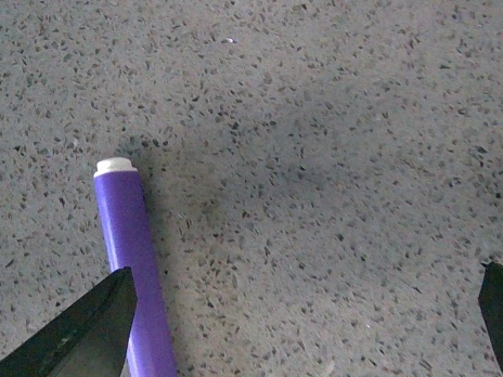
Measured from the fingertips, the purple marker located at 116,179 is 7.8 cm away.
